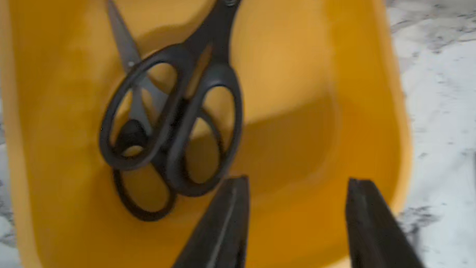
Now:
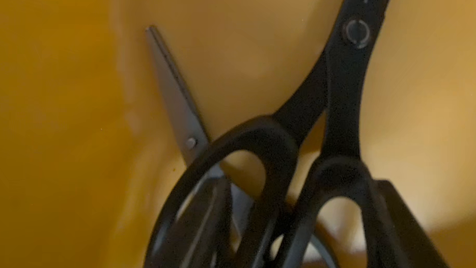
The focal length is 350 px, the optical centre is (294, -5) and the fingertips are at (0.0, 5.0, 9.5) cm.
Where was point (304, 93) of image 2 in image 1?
[199, 31]
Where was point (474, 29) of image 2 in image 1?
[299, 0]
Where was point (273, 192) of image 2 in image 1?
[180, 86]
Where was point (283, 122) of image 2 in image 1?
[187, 47]
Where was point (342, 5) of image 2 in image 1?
out of view
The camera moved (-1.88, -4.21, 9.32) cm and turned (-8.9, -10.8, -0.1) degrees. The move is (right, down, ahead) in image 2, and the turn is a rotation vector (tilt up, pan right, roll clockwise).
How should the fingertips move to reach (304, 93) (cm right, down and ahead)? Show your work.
Match in image 1: (199, 31)
Lens distortion: small
Corrected for the turn = (199, 31) rotated by (8.9, 10.8, 0.1) degrees = (267, -24)
Disparity in y = -24 - 93 = -117 px
Pixels from centre = -24 - (-5) = -19 px
Depth = (focal length * move down - pixels from centre * move ahead) / disparity = (350 * (-4.21) - (-19) * 9.32) / (-117) = (-1473.5 - (-177.08)) / (-117) = -1296.42 / (-117) = 11.1 cm
Right of the camera: about 0.3 cm
Down from the camera: about 2.9 cm
From the fingertips = (right, down, depth) - fingertips = (0.3, 2.9, 11.1) - (0.0, 5.0, 9.5) = (0.3, -2.1, 1.6) cm
If I closed now, would that point be between the fingertips? no
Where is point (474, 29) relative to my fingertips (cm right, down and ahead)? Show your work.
Match in image 1: (299, 0)
Lens distortion: small
Corrected for the turn = (299, 0) rotated by (8.9, 10.8, 0.1) degrees = (367, -55)
Disparity in x = 367 - 474 = -107 px
Pixels from centre = 367 - 294 = 73 px
Depth = (focal length * move right - pixels from centre * move ahead) / disparity = (350 * (-1.88) - 73 * 9.32) / (-107) = (-658 - 680.36) / (-107) = -1338.36 / (-107) = 12.5 cm
Right of the camera = (x - centre x) * depth / focal length = (474 - 294) * 12.5 / 350 = 6.4 cm
Down from the camera = (y - centre y) * depth / focal length = (29 - (-5)) * 12.5 / 350 = 1.2 cm
From the fingertips = (right, down, depth) - fingertips = (6.4, 1.2, 12.5) - (0.0, 5.0, 9.5) = (6.4, -3.8, 3.0) cm
If I closed now, would that point be between the fingertips? no
